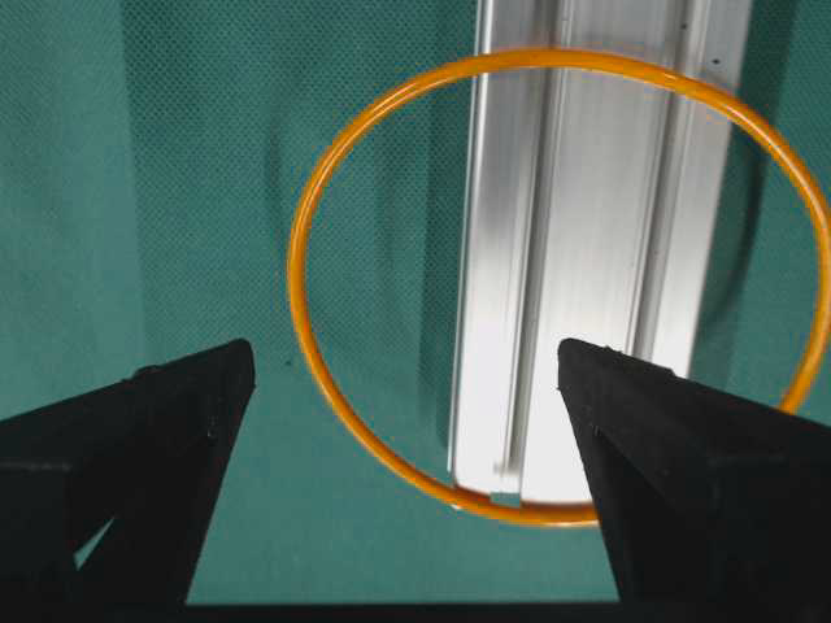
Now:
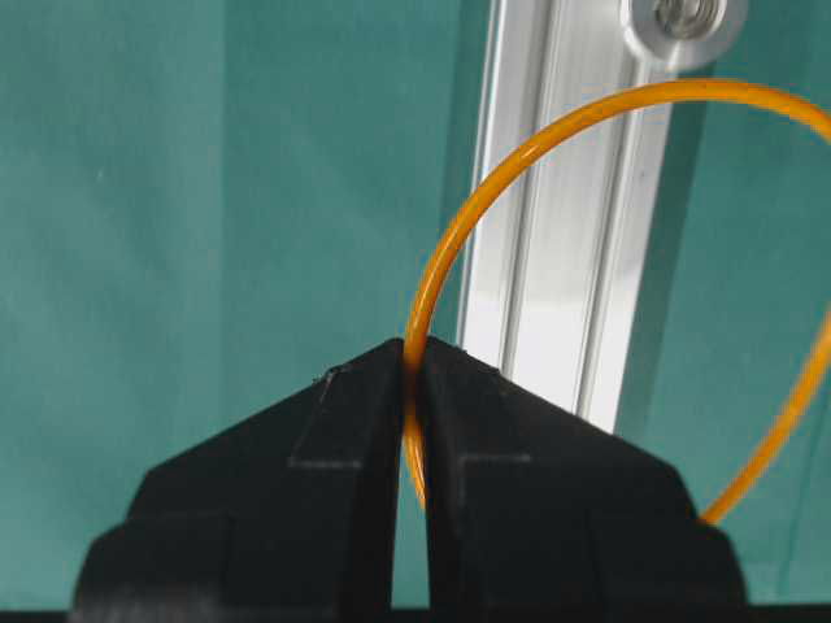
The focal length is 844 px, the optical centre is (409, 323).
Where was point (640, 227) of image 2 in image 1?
[719, 166]
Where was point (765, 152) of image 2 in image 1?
out of view
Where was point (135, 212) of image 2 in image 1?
[28, 167]
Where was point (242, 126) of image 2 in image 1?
[161, 44]
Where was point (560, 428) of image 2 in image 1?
on the gripper
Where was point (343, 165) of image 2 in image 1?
[301, 96]
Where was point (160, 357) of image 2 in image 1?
[76, 362]
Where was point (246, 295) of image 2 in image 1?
[181, 278]
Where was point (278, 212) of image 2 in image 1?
[217, 163]
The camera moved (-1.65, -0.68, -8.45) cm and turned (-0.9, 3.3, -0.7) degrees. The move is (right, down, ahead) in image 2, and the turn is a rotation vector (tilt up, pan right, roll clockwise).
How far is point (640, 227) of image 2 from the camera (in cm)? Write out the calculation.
Same point in image 1: (719, 166)
Lens distortion: small
Without the rotation = (719, 166) rotated by (0.9, -3.3, 0.7) degrees = (668, 159)
Parallax in y = 159 − 227 = -68 px
Pixels from centre = 159 − 323 = -164 px
Depth = (focal length × move down − pixels from centre × move ahead) / parallax = (844 × (-0.68) − (-164) × (-8.45)) / (-68) = (-573.92 − 1385.8) / (-68) = -1959.72 / (-68) = 28.8 cm
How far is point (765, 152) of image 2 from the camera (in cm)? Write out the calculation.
Same point in image 1: out of view, so can't triangulate
Depth by eye ≈ 30.7 cm
